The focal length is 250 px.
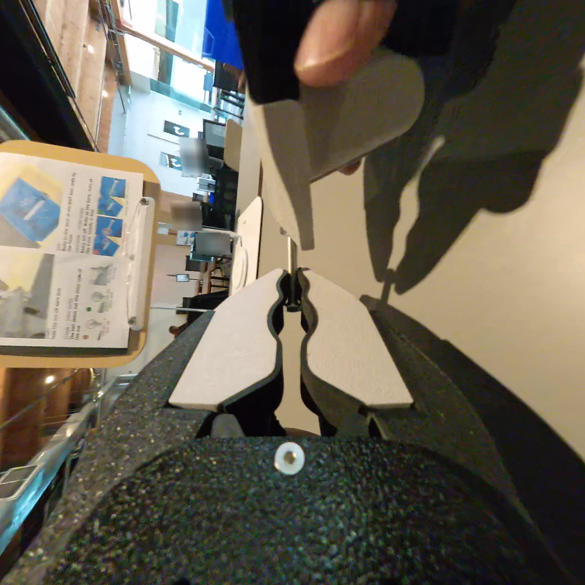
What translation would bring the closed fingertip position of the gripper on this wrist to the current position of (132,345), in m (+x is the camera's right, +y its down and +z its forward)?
(-0.257, 0.095, 0.249)

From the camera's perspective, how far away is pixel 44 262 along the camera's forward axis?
36.6 centimetres

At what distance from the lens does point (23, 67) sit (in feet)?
7.62

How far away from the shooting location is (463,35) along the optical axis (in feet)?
0.37

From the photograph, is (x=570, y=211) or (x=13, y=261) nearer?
(x=570, y=211)

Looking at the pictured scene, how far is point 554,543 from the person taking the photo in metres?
0.07

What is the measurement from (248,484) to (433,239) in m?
0.12

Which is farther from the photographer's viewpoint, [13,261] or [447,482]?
[13,261]

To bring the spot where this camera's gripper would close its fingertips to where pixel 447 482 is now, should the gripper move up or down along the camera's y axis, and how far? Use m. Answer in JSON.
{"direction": "down", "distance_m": 0.046}

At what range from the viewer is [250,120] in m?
0.49

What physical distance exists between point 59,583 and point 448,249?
0.14 meters

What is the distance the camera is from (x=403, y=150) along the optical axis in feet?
0.46

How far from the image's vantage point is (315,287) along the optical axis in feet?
0.36

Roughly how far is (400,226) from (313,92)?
0.276ft

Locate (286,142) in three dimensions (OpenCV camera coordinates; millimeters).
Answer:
(-2, -49, 80)

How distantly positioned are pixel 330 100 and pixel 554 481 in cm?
13.9

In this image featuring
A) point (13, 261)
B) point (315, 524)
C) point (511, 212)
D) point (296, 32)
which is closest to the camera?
point (315, 524)

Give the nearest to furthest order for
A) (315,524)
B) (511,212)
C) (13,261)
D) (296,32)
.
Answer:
1. (315,524)
2. (296,32)
3. (511,212)
4. (13,261)

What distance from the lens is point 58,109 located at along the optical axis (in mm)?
2827

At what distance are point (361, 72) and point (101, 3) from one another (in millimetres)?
8122

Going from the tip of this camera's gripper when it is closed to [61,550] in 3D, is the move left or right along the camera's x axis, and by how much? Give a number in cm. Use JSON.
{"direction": "left", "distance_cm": 3.8}

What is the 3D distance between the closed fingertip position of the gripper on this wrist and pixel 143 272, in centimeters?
34.5

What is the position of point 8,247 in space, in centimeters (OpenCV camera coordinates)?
(-41.7, -6.6, 36.0)

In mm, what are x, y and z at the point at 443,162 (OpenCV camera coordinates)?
(72, -62, 117)

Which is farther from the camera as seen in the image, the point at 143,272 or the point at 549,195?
the point at 143,272

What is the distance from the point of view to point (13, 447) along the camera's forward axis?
3924 mm

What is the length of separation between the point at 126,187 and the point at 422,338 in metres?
0.47
